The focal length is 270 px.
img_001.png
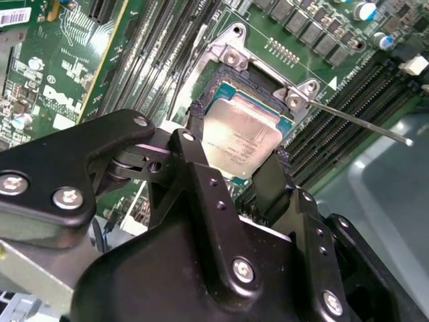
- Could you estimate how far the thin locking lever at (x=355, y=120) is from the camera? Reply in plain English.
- Roughly 12.3cm.
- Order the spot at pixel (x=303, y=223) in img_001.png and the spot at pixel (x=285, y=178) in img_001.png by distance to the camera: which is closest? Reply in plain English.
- The spot at pixel (x=303, y=223) in img_001.png is closer.
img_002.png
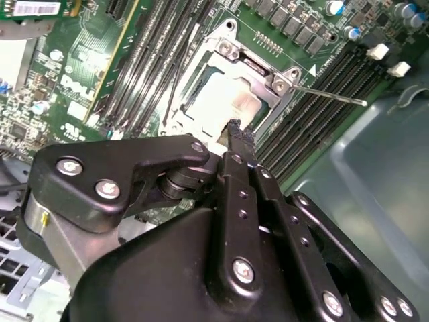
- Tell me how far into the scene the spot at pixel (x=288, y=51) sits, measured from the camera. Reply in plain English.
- About 18.1cm.
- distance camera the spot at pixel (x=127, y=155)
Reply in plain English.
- It's about 8.7cm away.
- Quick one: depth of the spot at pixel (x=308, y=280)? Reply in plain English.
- It's roughly 6.9cm from the lens.
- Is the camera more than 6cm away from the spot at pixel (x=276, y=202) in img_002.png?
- Yes.
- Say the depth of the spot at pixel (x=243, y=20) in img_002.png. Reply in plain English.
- It's 17.2cm away.
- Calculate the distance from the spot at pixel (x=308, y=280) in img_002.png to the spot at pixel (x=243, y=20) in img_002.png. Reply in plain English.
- Estimated: 16.0cm.
